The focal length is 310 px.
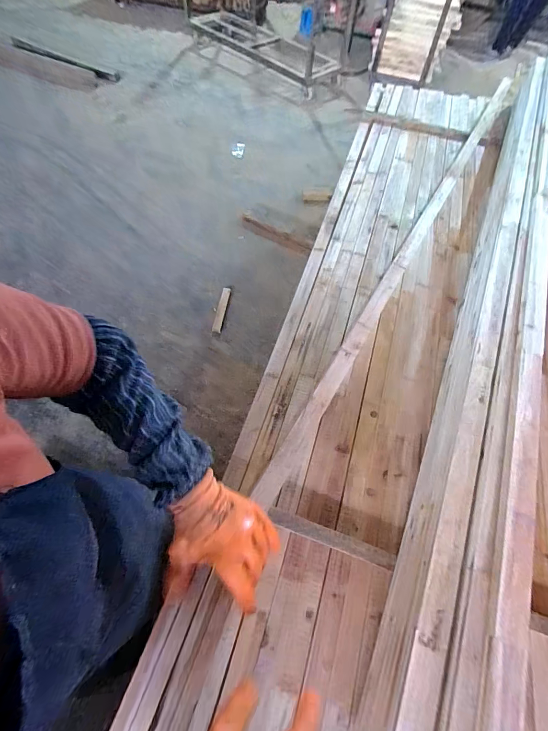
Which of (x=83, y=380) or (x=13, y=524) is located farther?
(x=83, y=380)

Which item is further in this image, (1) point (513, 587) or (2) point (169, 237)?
(2) point (169, 237)

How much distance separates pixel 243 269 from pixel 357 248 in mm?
1005

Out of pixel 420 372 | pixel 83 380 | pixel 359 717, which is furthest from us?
pixel 420 372

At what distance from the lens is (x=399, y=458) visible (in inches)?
27.22

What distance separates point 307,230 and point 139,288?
107.1 centimetres

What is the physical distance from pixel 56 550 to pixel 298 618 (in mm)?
489

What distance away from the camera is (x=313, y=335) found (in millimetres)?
835

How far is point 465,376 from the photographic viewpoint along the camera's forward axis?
0.626 metres

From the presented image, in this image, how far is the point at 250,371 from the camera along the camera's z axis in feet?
4.944

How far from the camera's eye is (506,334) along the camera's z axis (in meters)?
0.632

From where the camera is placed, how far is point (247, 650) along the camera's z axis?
20.54 inches

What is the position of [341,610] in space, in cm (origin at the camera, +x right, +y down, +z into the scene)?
(12.0, 43.6, 56.0)

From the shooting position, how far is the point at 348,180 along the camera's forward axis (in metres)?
1.172

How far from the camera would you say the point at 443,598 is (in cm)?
42.7

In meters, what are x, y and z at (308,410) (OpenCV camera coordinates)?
(0.071, 0.093, 0.648)

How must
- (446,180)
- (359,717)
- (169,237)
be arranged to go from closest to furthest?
(359,717) → (446,180) → (169,237)

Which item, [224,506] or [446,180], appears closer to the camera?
[224,506]

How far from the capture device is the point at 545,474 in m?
0.693

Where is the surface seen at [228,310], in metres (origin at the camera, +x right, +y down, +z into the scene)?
(-0.244, -0.298, 1.692)

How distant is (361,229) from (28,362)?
1044 mm

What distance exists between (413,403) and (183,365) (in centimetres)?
105.6

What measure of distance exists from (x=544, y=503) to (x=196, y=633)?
28.70 inches
